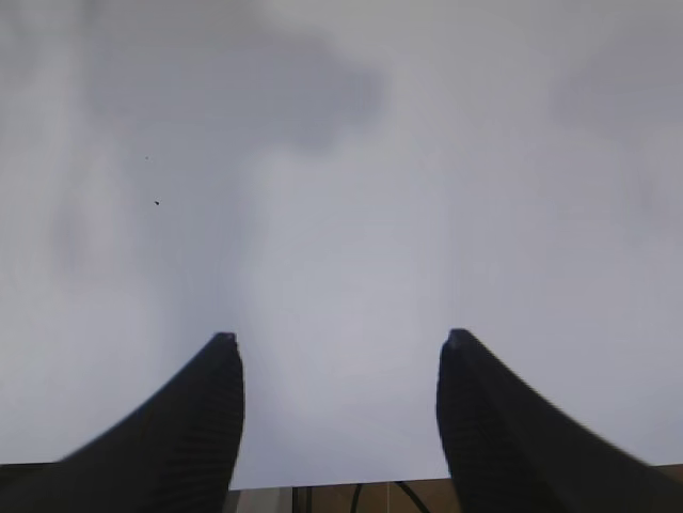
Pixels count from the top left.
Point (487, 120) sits 12.3 in from the camera.
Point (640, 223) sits 12.8 in from the camera.
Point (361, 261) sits 12.6 in from the camera.
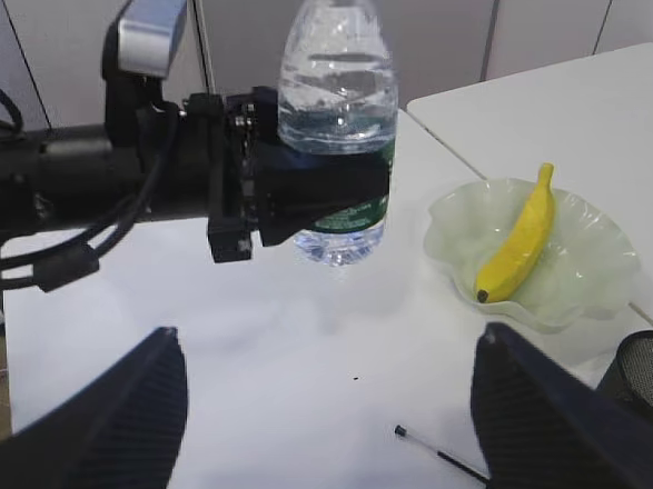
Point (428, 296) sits 23.4 in from the camera.
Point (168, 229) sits 26.8 in from the camera.
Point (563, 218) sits 24.8 in from the camera.
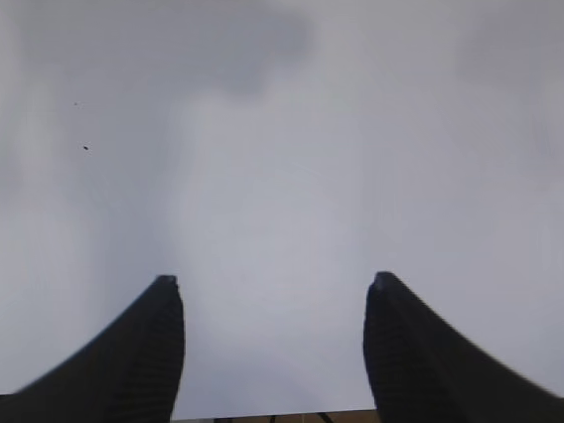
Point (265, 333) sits 12.9 in from the camera.
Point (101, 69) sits 11.3 in from the camera.
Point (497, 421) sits 2.5 in from the camera.
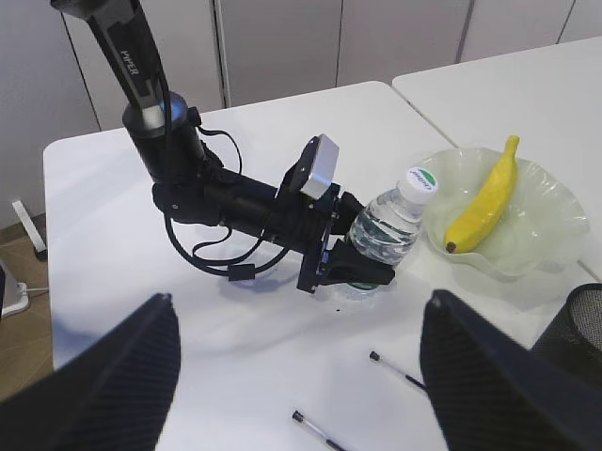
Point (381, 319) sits 20.1 in from the camera.
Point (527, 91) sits 34.2 in from the camera.
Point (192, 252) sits 22.4 in from the camera.
